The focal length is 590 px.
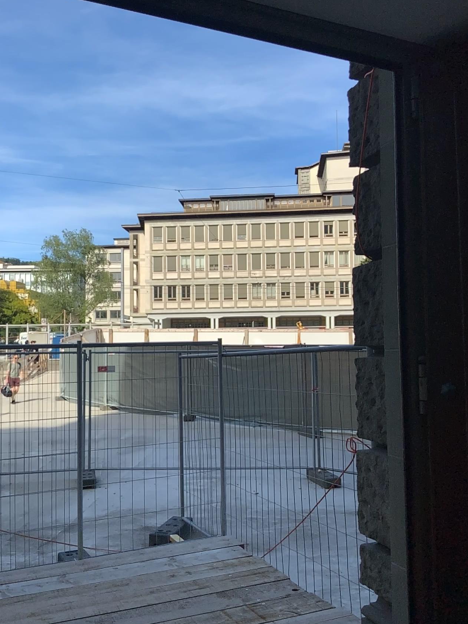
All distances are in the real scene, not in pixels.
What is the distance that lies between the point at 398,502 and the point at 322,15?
1.94 metres

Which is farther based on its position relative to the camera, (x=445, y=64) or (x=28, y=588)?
(x=28, y=588)

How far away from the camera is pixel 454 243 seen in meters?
2.29

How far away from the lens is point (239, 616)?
3.67 meters

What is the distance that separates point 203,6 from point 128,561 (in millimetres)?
4180

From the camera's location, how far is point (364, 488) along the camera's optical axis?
3.20 metres

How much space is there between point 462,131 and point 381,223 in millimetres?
632

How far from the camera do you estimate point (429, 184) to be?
2388 millimetres

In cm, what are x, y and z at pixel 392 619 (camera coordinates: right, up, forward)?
(67, -129, 250)

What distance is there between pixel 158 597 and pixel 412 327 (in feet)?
8.83

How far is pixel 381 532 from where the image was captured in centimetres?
305

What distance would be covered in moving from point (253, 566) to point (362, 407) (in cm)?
196

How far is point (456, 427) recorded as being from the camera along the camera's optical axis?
89.4 inches

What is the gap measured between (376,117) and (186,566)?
3.50m

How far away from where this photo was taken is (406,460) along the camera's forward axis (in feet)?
7.90

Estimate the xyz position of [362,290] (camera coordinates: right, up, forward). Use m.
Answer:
(0.69, 0.12, 3.23)

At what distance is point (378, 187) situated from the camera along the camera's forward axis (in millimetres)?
2895

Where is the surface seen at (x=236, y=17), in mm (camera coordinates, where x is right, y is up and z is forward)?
(10, 1100, 2227)

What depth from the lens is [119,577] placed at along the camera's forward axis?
14.2 ft
